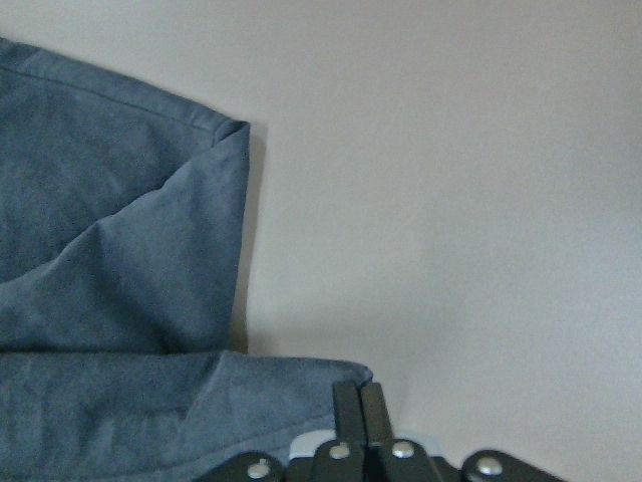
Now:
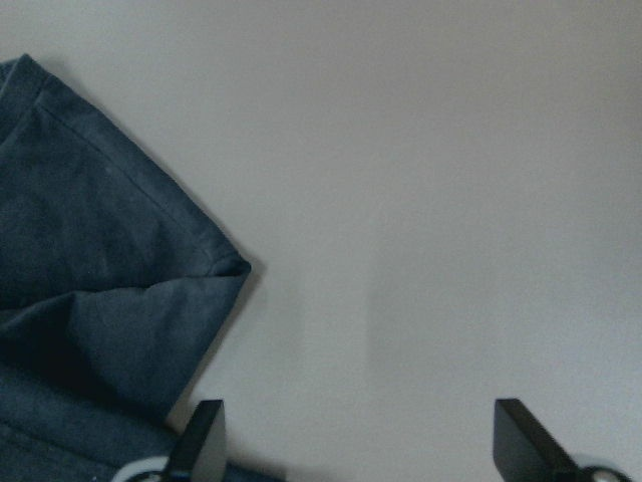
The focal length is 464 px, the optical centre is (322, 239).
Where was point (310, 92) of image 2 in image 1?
[290, 17]
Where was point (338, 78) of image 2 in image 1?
out of view
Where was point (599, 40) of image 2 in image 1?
out of view
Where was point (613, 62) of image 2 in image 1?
out of view
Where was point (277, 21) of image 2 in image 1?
out of view
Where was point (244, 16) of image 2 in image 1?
out of view
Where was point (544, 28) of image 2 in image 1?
out of view
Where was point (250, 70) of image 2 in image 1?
out of view
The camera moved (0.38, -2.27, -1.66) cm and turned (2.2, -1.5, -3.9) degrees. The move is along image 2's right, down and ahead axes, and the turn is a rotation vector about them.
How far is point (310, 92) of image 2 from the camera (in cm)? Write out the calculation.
Match in image 1: (290, 17)
Lens distortion: small
Without the rotation = (290, 17) rotated by (-2.2, 1.5, 3.9) degrees = (317, 38)
Shift in y = 38 - 92 = -54 px
Pixels from centre = 38 - 239 = -201 px
Depth = (focal length × move down - pixels from centre × move ahead) / shift = (464 × (-2.27) - (-201) × (-1.66)) / (-54) = (-1053.28 - 333.66) / (-54) = -1386.94 / (-54) = 25.7 cm
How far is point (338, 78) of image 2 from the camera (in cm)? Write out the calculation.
Match in image 1: out of view, so can't triangulate
Depth by eye ≈ 25.3 cm
